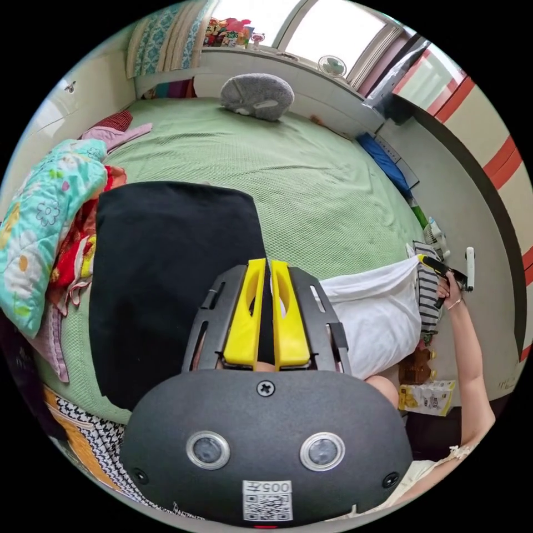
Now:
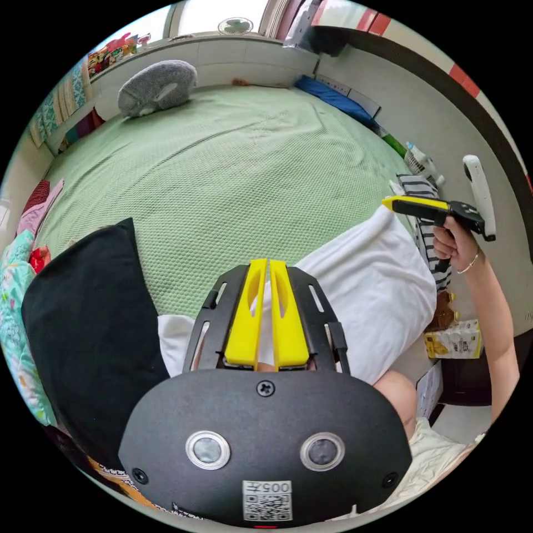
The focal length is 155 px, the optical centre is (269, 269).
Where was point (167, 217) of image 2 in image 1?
[274, 211]
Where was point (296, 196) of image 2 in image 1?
[348, 234]
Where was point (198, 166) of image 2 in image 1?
[294, 186]
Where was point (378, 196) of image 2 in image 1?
[396, 251]
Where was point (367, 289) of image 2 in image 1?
[376, 305]
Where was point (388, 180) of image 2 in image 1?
[406, 243]
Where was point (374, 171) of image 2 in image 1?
[398, 233]
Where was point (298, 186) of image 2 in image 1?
[350, 227]
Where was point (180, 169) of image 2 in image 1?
[282, 181]
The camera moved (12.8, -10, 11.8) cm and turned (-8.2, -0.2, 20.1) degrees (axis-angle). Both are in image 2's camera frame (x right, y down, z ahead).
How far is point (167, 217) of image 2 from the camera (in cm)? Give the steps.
Same point in image 1: (274, 211)
Lens distortion: too large to triangulate
Estimated depth ≈ 22.2 cm
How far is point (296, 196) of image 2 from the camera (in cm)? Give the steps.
Same point in image 1: (348, 234)
Lens distortion: too large to triangulate
Estimated depth ≈ 28.5 cm
